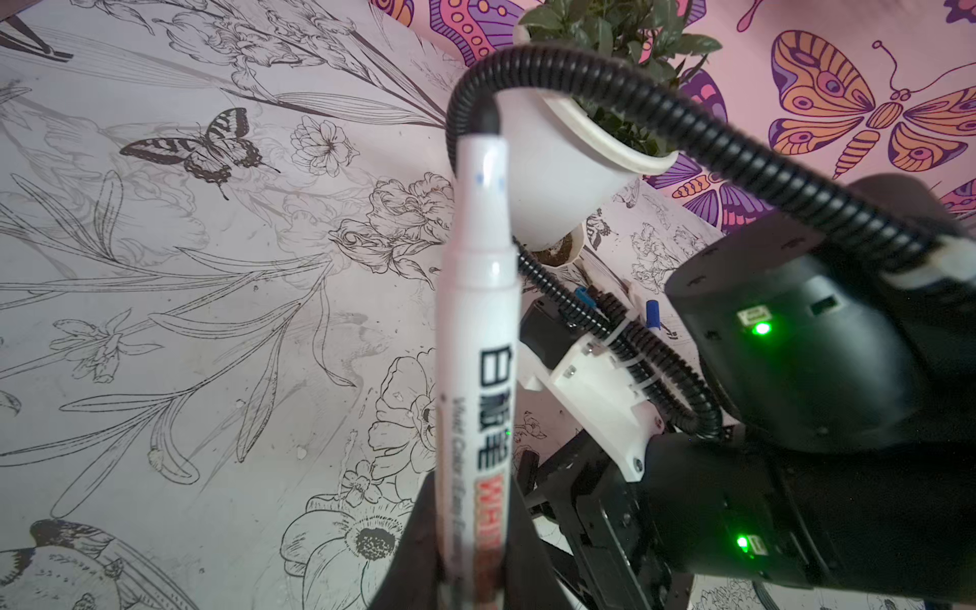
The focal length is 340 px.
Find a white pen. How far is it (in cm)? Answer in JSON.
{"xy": [479, 288], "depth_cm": 5.0}
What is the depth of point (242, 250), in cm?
23.6
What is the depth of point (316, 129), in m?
0.309
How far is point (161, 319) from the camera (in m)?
0.199
